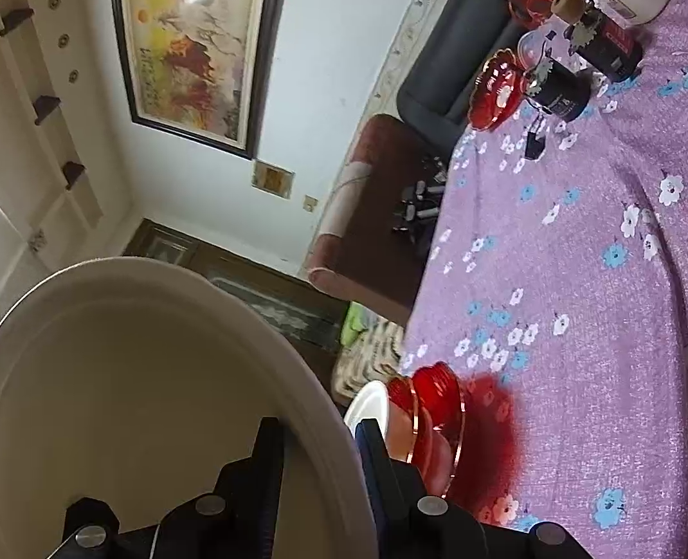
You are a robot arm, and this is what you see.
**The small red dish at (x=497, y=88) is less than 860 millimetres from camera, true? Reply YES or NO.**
YES.

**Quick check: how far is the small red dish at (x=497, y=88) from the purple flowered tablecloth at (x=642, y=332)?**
580 millimetres.

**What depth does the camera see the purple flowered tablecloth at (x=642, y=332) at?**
188 millimetres.

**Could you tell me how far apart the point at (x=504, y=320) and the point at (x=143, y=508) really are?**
345 millimetres.

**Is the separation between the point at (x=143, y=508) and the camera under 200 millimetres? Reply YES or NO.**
YES.

